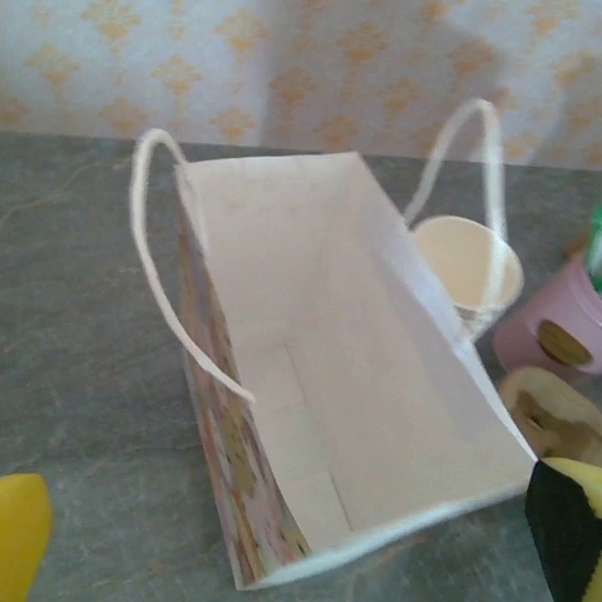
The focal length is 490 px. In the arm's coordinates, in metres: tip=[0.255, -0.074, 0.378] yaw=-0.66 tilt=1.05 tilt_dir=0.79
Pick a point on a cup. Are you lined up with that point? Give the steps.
Cup: pixel (457, 245)
Going straight down, the gripper lands at: (203, 594)
Gap right in the image ≈ 0.166 m
Gap up in the image ≈ 0.224 m
Image right, in the arm's axes = (cos(yaw), sin(yaw)) = (cos(-0.66), sin(-0.66)) = (0.790, -0.613)
Image up, in the arm's axes = (-sin(yaw), cos(yaw)) = (0.613, 0.790)
Move = gap right · image right + gap up · image up = 0.166 · (0.790, -0.613) + 0.224 · (0.613, 0.790) = (0.268, 0.075) m
New position = tip + move = (0.255, -0.074) + (0.268, 0.075) = (0.523, 0.001) m
Distance to move = √(0.268² + 0.075²) = 0.278 m
Lined up (within 0.02 m)? 0.278 ≥ 0.02, so no
